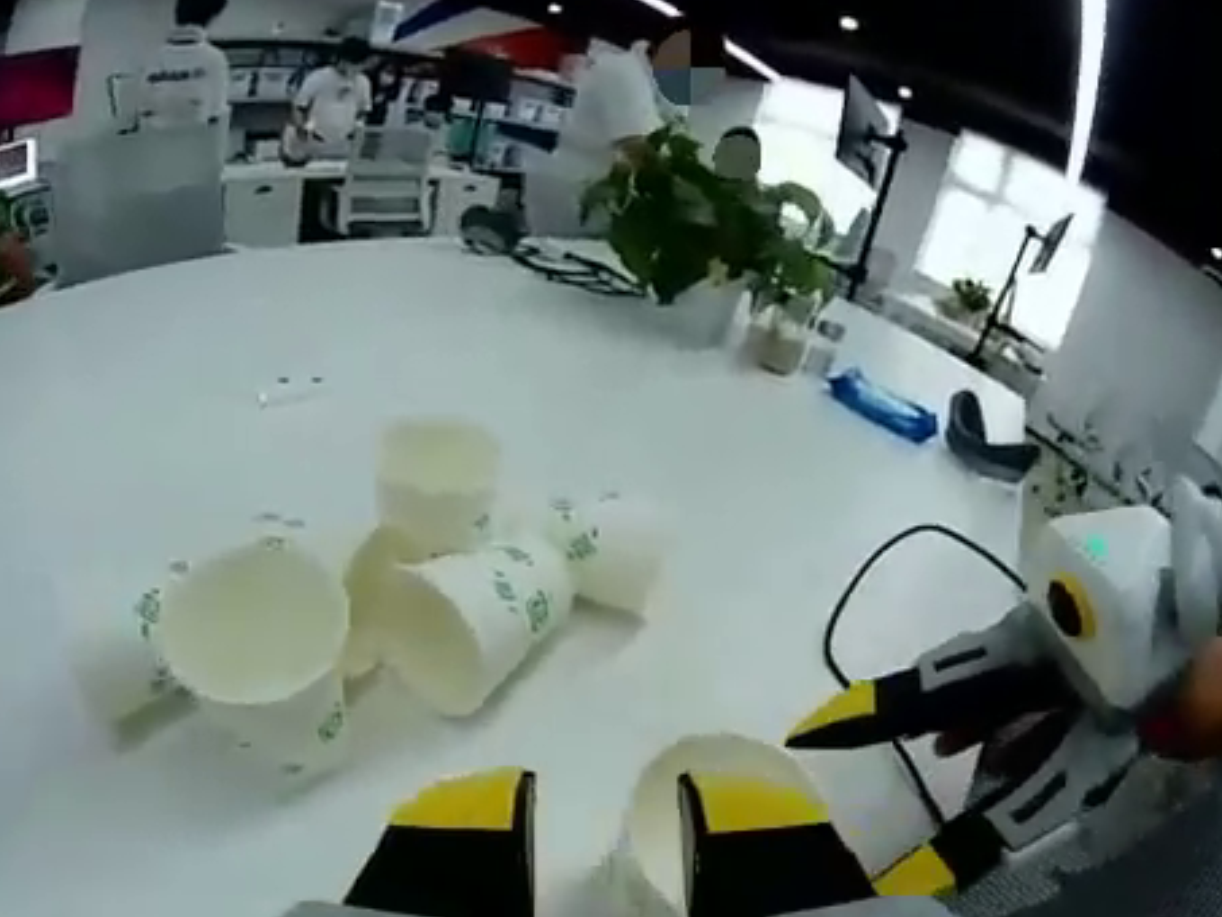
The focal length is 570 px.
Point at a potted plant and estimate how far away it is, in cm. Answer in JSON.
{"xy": [702, 235], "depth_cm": 70.9}
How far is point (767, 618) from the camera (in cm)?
36.3
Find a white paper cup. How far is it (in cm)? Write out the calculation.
Position in the image: (438, 473)
Endpoints: (379, 485), (495, 485)
Span in the image = 495 - 379 = 116 px
Physical span: about 5.6 cm
Distance from the camera = focal length * physical span / span in the image = 570 * 5.6 / 116 = 27.5 cm
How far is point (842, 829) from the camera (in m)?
0.240
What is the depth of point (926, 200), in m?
4.104
